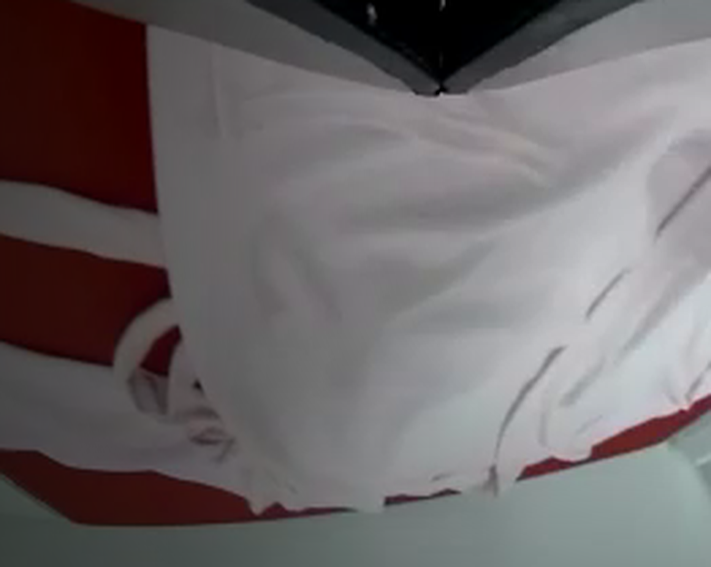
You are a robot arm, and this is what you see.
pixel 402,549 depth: 23 in.
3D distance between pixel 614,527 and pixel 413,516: 17 in.
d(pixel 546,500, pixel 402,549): 12 in.
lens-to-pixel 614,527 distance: 25 in.
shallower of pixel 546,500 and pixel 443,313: Pixel 443,313.
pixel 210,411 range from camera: 11 in.
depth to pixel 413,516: 24 in.
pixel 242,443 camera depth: 11 in.
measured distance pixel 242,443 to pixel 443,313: 7 in.
